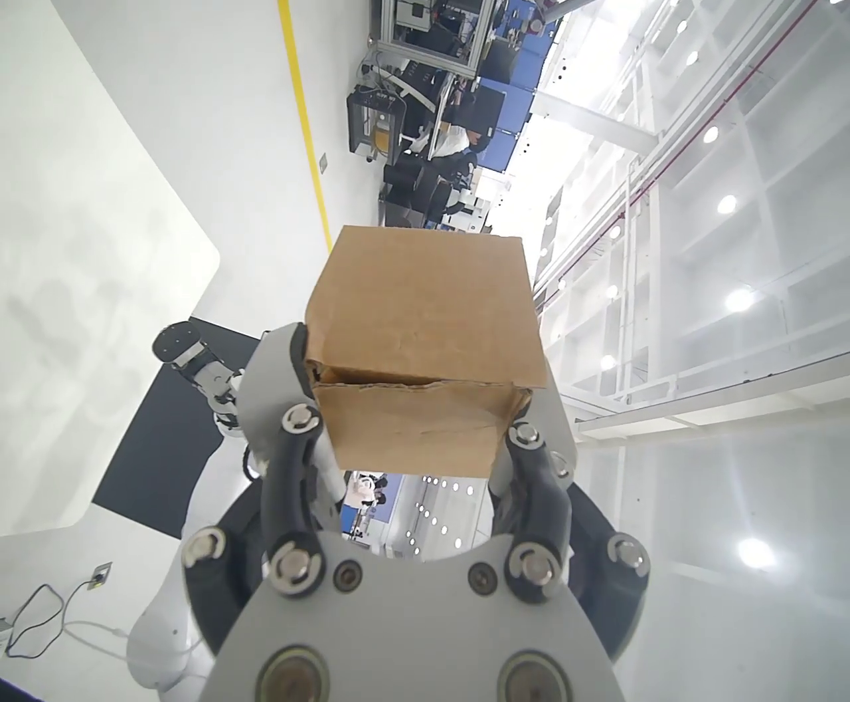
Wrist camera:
44 millimetres: is the closed carton wider than that?
Yes.

